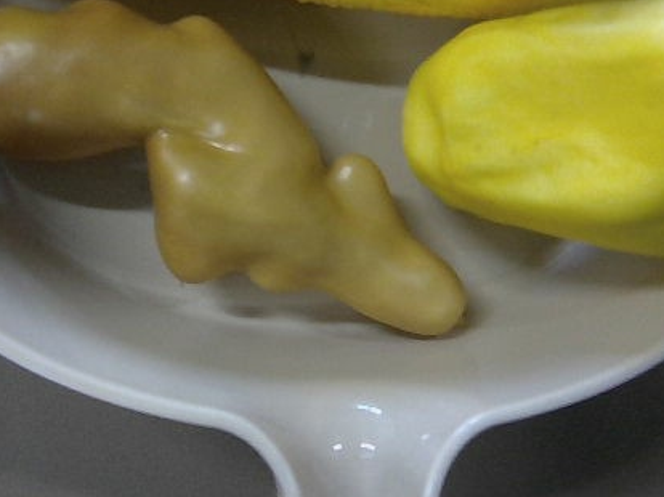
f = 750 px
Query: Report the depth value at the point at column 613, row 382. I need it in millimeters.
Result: Looks like 152 millimeters.
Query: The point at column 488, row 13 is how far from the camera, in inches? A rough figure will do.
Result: 7 inches, roughly.
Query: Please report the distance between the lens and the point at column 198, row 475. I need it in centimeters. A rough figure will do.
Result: The depth is 20 centimeters.
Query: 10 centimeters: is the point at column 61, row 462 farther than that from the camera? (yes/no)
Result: yes
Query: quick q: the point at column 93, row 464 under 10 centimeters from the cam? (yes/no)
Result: no
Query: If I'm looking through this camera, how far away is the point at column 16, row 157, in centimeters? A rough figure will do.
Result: 17 centimeters, roughly.
